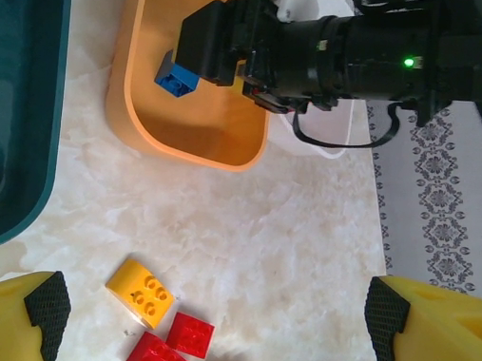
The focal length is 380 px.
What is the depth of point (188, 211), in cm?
39.3
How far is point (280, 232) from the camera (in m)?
0.482
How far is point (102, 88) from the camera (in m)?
0.347
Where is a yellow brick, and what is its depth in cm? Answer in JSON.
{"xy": [135, 285], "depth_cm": 32.4}
